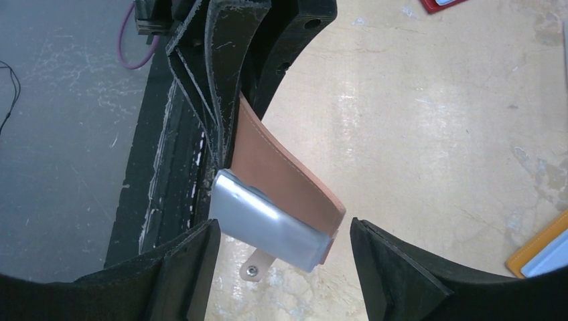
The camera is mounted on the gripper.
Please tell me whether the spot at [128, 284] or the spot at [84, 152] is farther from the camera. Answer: spot at [84, 152]
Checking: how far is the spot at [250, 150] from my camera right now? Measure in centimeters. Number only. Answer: 17.0
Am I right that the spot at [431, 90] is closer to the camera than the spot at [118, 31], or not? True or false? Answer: True.
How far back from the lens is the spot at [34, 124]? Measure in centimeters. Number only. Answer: 47.3
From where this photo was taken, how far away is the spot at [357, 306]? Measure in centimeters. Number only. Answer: 33.2
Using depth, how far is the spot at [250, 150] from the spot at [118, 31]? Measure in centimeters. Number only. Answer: 47.7
